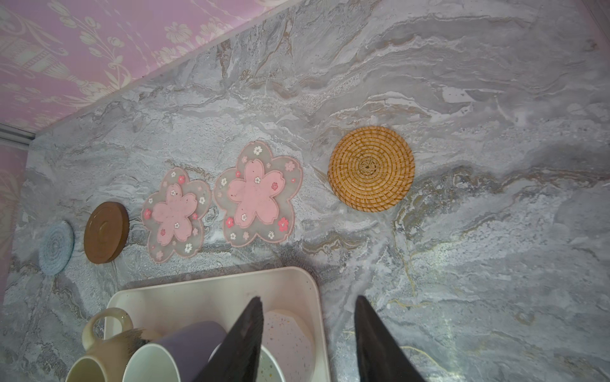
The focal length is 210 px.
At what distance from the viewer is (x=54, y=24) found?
378 millimetres

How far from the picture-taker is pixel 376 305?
0.251 m

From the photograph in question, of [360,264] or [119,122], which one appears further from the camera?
[119,122]

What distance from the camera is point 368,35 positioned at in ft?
1.046

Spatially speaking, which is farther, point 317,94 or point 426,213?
point 317,94

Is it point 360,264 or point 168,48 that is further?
point 168,48

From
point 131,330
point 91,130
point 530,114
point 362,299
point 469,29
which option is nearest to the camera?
point 362,299

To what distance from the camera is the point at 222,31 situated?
43.4cm

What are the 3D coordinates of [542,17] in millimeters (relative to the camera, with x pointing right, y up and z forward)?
(277, 184, 251)

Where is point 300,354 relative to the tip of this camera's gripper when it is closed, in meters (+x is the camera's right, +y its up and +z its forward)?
(-0.005, -0.107, 0.120)

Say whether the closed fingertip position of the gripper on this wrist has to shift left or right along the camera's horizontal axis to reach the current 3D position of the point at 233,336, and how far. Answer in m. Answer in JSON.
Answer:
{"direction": "left", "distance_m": 0.023}

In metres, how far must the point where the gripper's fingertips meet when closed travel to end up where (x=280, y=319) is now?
0.169

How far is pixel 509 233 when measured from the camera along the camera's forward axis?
0.225 meters

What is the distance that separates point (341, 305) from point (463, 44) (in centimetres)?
34.4

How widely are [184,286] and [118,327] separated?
152mm

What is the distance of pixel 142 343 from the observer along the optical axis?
11.18 inches

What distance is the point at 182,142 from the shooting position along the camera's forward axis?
0.401m

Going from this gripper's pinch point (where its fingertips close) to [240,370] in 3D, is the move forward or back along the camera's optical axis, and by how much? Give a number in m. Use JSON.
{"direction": "back", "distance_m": 0.023}

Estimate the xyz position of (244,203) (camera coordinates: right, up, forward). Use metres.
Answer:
(-0.095, -0.025, 0.332)

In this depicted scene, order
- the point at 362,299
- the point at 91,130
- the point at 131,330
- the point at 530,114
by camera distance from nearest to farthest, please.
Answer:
the point at 362,299 < the point at 530,114 < the point at 131,330 < the point at 91,130

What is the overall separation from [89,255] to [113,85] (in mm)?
368

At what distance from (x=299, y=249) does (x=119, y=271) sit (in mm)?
355

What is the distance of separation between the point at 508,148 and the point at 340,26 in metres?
0.277

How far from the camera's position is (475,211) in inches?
9.37

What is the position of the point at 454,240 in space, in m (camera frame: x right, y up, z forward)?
(0.165, -0.057, 0.239)

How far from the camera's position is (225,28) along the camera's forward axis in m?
0.431

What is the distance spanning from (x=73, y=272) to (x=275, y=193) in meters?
0.465
